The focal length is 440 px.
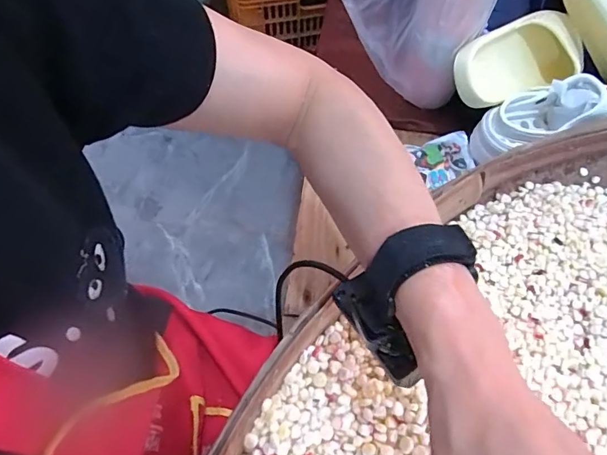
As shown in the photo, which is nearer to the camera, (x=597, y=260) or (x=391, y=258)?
(x=391, y=258)

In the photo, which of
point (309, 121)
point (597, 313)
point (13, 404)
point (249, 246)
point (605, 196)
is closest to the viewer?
point (13, 404)

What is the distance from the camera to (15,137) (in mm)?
179

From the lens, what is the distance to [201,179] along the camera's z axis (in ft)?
4.23

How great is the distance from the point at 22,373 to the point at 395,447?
270 millimetres

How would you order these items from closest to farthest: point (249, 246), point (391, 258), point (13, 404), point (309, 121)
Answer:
1. point (13, 404)
2. point (391, 258)
3. point (309, 121)
4. point (249, 246)

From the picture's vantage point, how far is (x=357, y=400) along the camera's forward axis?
36.6 cm

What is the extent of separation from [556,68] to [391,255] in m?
0.54

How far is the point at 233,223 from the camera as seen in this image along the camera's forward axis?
4.036 ft

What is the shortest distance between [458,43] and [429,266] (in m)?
0.36

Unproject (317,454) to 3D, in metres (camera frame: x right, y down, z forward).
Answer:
(0.014, 0.168, 0.349)

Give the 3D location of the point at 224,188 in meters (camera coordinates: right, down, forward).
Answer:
(-0.212, -0.116, 1.258)

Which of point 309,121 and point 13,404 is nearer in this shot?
point 13,404

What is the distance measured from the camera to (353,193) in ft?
0.80

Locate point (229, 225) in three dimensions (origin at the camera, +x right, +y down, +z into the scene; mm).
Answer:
(-189, -12, 1227)

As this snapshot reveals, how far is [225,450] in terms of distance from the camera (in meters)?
0.33

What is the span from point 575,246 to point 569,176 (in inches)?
4.22

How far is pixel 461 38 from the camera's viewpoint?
18.15 inches

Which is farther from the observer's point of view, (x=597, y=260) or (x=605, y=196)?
(x=605, y=196)

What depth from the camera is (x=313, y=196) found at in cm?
50.8

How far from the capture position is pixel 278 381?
0.36m

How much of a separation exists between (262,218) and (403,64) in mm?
752

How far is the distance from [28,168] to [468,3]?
432mm
